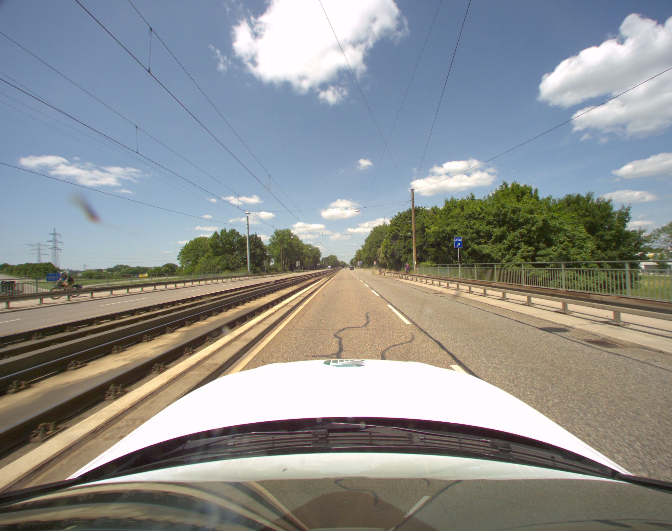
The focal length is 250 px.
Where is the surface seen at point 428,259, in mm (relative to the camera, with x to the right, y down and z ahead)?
(12088, -605, 34770)

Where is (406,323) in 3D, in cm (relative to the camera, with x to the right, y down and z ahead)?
(167, 150, 639)

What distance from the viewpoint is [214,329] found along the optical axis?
5563 mm

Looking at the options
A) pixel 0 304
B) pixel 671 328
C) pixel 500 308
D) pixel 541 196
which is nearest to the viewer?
pixel 671 328

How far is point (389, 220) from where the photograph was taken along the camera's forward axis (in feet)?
176

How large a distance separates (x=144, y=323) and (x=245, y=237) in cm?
5331

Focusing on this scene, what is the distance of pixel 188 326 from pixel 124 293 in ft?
57.1

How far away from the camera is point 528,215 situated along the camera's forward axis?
746 inches

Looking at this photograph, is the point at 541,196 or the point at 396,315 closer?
the point at 396,315

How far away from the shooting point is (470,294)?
1131 centimetres

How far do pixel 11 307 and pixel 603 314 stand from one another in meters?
23.9

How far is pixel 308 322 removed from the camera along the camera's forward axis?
6.77m

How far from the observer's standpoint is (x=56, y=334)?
21.0 ft

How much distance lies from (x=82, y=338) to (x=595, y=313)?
12.6m

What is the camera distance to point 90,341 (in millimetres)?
4952

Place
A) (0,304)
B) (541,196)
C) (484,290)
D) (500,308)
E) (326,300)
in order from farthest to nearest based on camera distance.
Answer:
(541,196) > (0,304) > (484,290) > (326,300) > (500,308)

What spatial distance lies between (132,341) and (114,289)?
16920mm

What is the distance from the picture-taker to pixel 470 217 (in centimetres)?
2242

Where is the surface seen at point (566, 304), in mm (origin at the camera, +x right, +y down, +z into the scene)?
(6316, 1111, 7033)

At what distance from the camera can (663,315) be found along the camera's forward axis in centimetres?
458

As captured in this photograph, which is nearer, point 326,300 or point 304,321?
point 304,321

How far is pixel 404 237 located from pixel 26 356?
4231 cm
